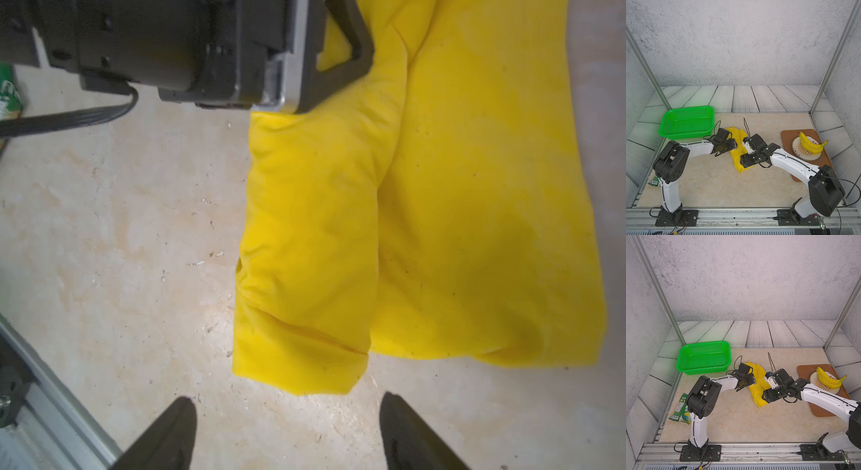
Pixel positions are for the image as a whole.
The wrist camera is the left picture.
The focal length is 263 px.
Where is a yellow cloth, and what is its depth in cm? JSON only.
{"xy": [309, 227], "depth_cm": 13.6}
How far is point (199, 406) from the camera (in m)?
0.231
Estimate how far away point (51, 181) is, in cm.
29.7
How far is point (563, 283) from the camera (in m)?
0.147
